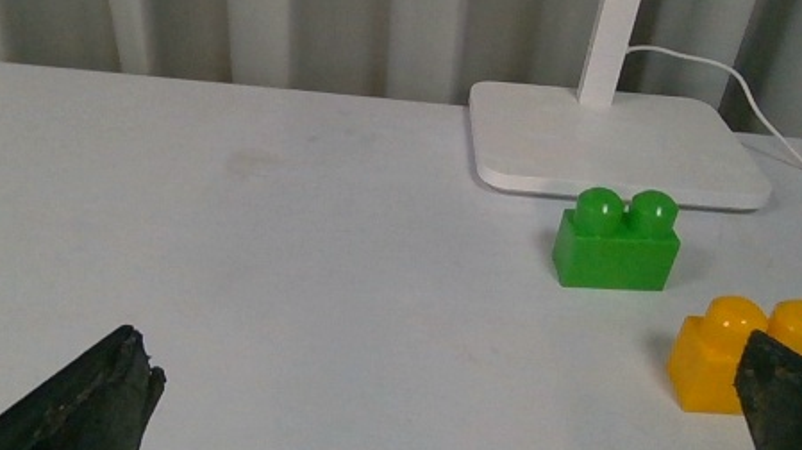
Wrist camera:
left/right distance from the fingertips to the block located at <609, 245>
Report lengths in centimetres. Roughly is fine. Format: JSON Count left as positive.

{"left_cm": -14}

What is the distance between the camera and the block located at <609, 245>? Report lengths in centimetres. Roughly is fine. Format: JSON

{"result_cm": 43}

